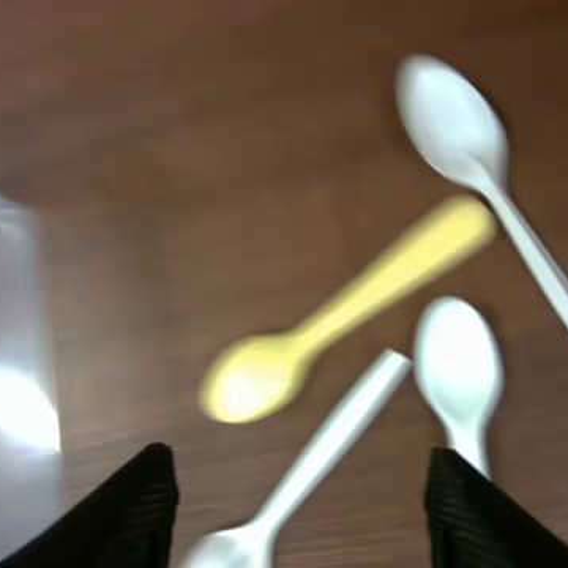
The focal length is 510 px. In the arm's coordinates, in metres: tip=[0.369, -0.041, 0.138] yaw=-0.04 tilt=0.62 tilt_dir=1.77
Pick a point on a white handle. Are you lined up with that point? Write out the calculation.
White handle: at (362, 403)
Spot straight below the gripper: (351, 411)
Gap right in the image: about 0.005 m
Gap up in the image: about 0.004 m
Image right, in the arm's axes = (cos(yaw), sin(yaw)) = (cos(-0.04), sin(-0.04)) = (0.999, -0.040)
Image up, in the arm's axes = (-sin(yaw), cos(yaw)) = (0.040, 0.999)
Move = gap right * image right + gap up * image up = 0.005 * (0.999, -0.040) + 0.004 * (0.040, 0.999) = (0.005, 0.004) m
New position = tip + move = (0.369, -0.041) + (0.005, 0.004) = (0.374, -0.037) m
Distance to move = sqrt(0.005^2 + 0.004^2) = 0.006 m
Lined up (within 0.02 m)? 0.006 < 0.02, so yes
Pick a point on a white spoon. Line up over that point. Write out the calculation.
White spoon: at (450, 119)
Spot straight below the gripper: (351, 411)
Gap right in the image: about 0.048 m
Gap up in the image: about 0.134 m
Image right, in the arm's axes = (cos(yaw), sin(yaw)) = (cos(-0.04), sin(-0.04)) = (0.999, -0.040)
Image up, in the arm's axes = (-sin(yaw), cos(yaw)) = (0.040, 0.999)
Move = gap right * image right + gap up * image up = 0.048 * (0.999, -0.040) + 0.134 * (0.040, 0.999) = (0.053, 0.132) m
New position = tip + move = (0.369, -0.041) + (0.053, 0.132) = (0.422, 0.091) m
Distance to move = sqrt(0.053^2 + 0.132^2) = 0.142 m
Lined up before the move (within 0.02 m)? 0.142 >= 0.02, so no
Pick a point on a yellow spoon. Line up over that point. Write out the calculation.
Yellow spoon: at (257, 373)
Spot straight below the gripper: (351, 411)
Gap right in the image: about -0.042 m
Gap up in the image: about 0.017 m
Image right, in the arm's axes = (cos(yaw), sin(yaw)) = (cos(-0.04), sin(-0.04)) = (0.999, -0.040)
Image up, in the arm's axes = (-sin(yaw), cos(yaw)) = (0.040, 0.999)
Move = gap right * image right + gap up * image up = -0.042 * (0.999, -0.040) + 0.017 * (0.040, 0.999) = (-0.041, 0.019) m
New position = tip + move = (0.369, -0.041) + (-0.041, 0.019) = (0.328, -0.022) m
Distance to move = sqrt((-0.041)^2 + 0.019^2) = 0.045 m
Lined up before the move (within 0.02 m)? 0.045 >= 0.02, so no
